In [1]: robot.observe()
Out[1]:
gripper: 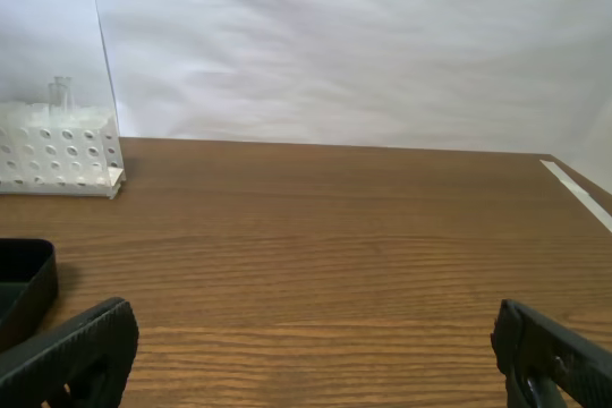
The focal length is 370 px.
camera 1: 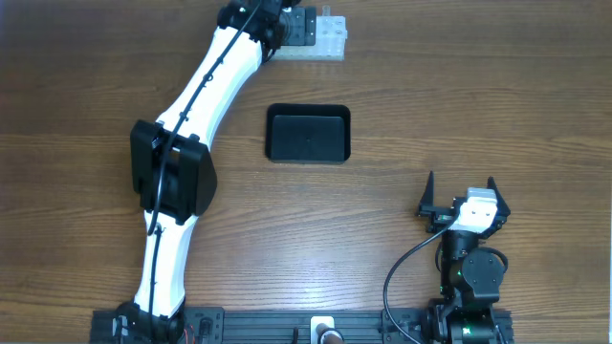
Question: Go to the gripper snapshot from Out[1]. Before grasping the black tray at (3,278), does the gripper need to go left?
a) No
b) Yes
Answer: b) Yes

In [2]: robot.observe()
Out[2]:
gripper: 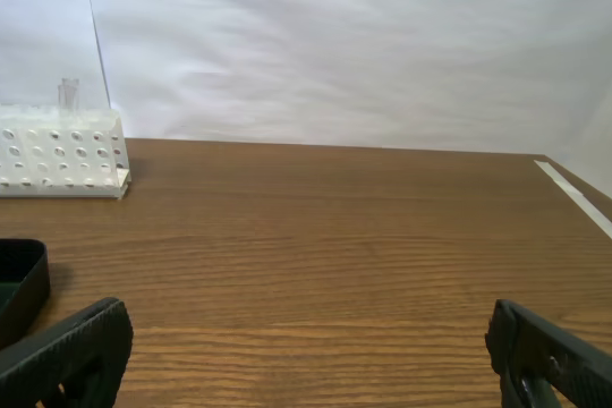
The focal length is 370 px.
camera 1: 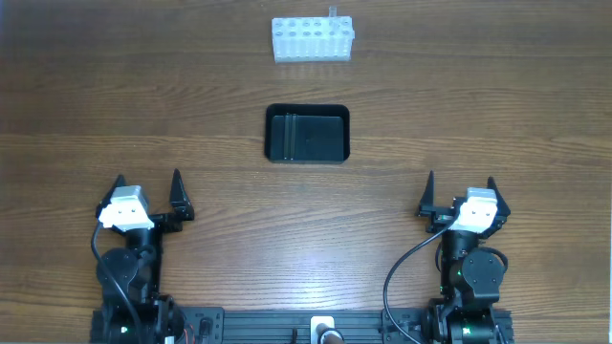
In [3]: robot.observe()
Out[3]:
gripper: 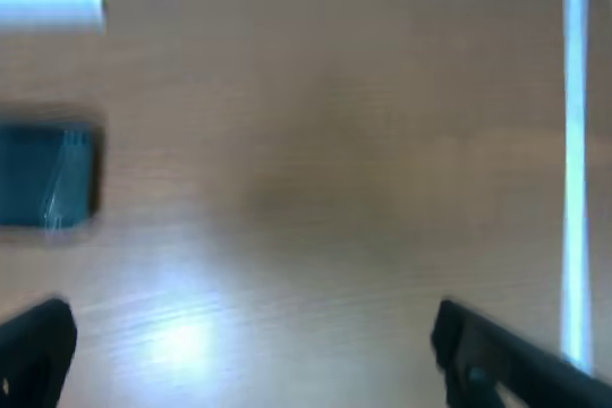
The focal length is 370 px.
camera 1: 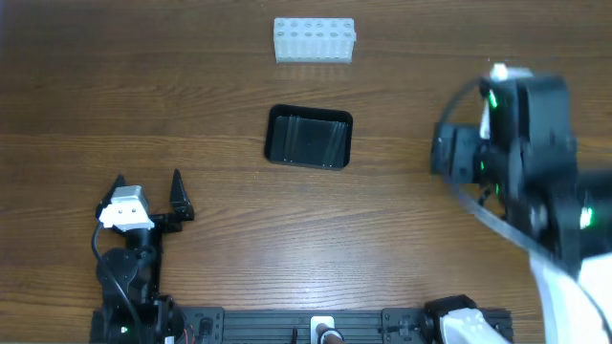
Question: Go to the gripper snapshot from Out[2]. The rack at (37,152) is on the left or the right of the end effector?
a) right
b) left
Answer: b) left

